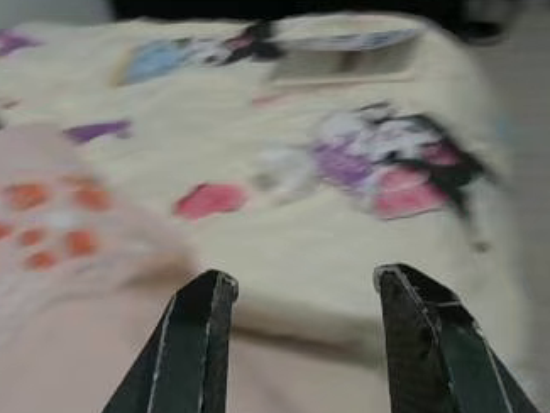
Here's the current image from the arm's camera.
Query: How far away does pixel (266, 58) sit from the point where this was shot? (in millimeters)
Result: About 999 millimeters.
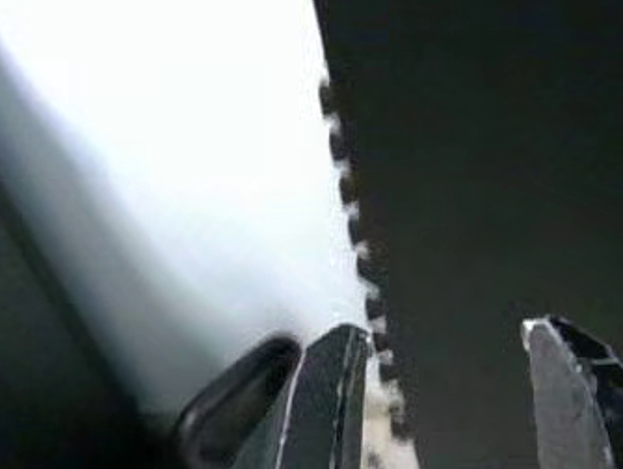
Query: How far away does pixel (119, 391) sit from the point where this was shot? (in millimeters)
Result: About 914 millimeters.
